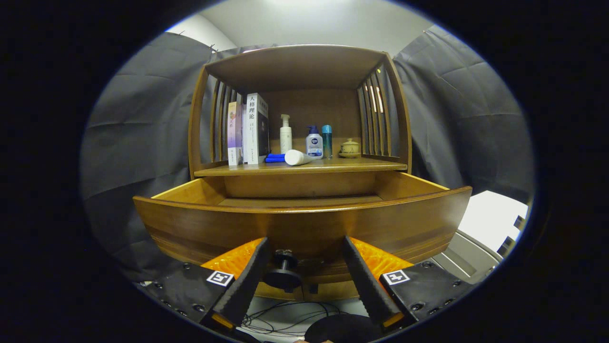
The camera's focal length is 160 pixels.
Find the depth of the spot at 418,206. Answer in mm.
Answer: Approximately 135 millimetres.
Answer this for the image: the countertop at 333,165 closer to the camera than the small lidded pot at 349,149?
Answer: yes
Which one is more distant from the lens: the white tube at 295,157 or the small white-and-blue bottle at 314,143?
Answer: It would be the small white-and-blue bottle.
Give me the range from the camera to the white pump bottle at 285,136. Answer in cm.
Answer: Approximately 54.5 centimetres.
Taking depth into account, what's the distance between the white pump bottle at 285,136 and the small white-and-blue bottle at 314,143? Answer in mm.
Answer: Roughly 108 millimetres in a straight line.
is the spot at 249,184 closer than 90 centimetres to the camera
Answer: yes
